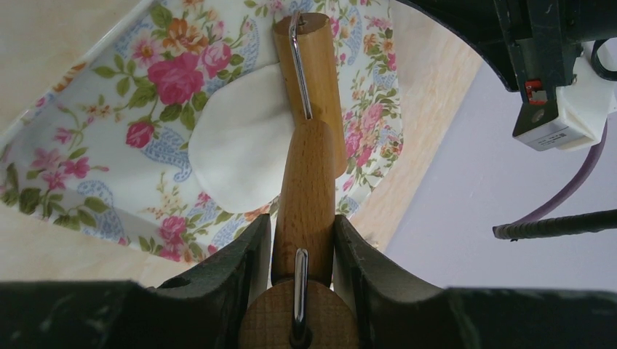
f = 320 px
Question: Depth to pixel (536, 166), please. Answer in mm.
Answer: 476 mm

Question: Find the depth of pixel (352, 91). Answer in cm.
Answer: 25.8 cm

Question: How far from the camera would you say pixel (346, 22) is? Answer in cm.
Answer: 21.0 cm

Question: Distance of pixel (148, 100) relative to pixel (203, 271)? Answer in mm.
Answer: 96 mm

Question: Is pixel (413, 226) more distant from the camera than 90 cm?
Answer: no

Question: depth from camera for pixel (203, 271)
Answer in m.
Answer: 0.076 m

